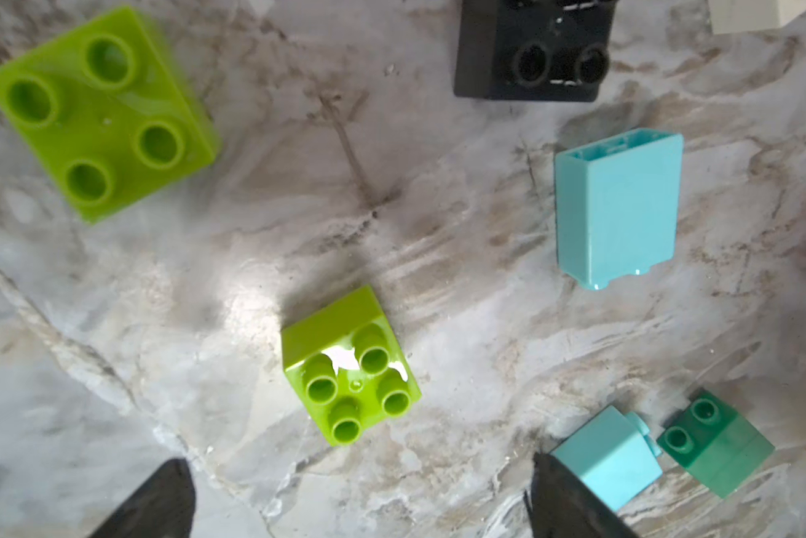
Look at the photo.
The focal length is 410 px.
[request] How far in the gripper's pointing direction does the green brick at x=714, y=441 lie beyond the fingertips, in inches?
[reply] Around 2.3 in.
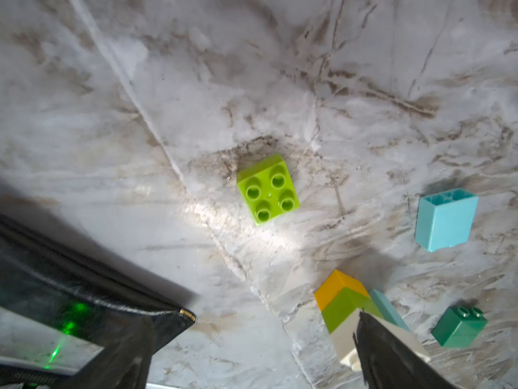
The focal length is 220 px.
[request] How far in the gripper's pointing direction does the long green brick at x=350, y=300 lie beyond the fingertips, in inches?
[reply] Around 2.1 in.
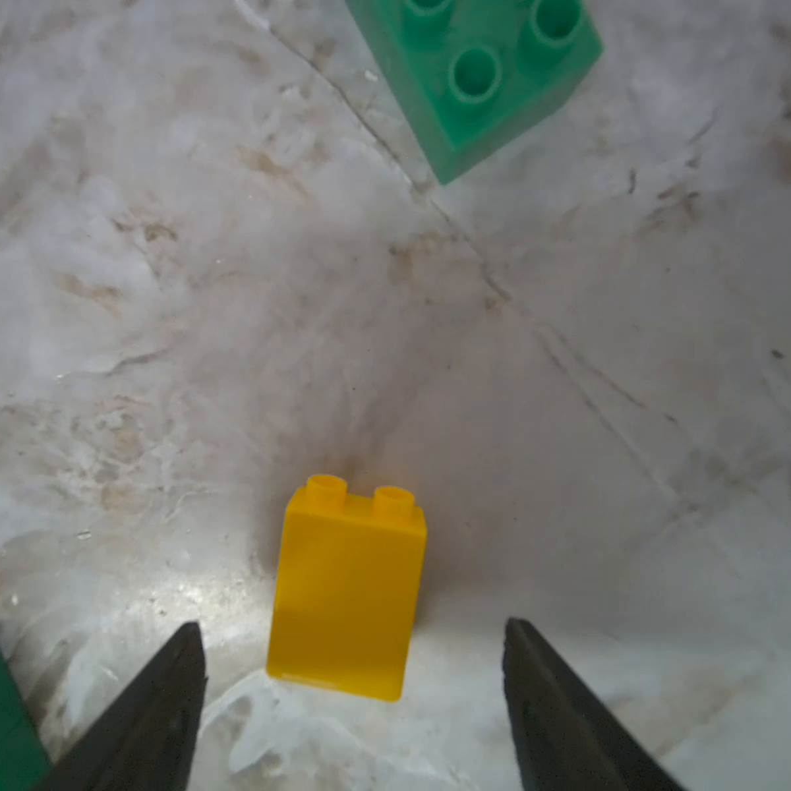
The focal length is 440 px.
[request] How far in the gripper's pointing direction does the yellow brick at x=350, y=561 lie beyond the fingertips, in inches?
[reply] Around 0.4 in.
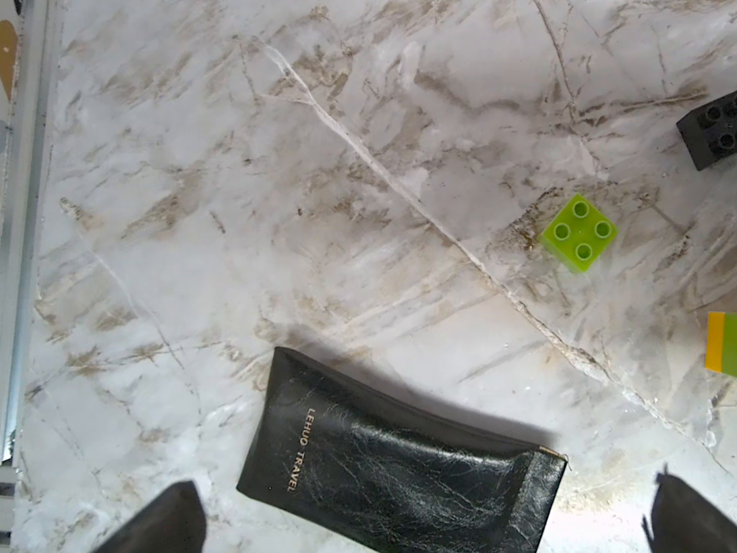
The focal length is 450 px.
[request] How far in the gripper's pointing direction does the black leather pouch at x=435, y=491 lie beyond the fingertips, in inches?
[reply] Around 4.1 in.
